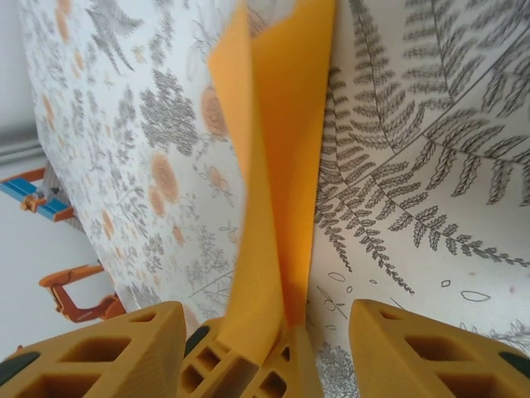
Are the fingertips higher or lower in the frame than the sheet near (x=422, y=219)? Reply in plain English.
The fingertips are lower in the frame.
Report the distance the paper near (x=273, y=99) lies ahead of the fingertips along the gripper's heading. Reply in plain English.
The remaining forward travel before the fingers are even with the paper near (x=273, y=99) is 6.5 centimeters.
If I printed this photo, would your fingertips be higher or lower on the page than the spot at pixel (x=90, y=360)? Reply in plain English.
In the photo, the fingertips appear higher than the spot at pixel (x=90, y=360).
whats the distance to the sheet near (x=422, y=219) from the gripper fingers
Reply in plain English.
The distance from the fingertips to the sheet near (x=422, y=219) is 6.3 centimeters.
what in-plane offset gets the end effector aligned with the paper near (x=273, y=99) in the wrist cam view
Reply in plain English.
The gripper is lined up with the paper near (x=273, y=99) once it moves 0.3 centimeters right and 5.0 centimeters up.
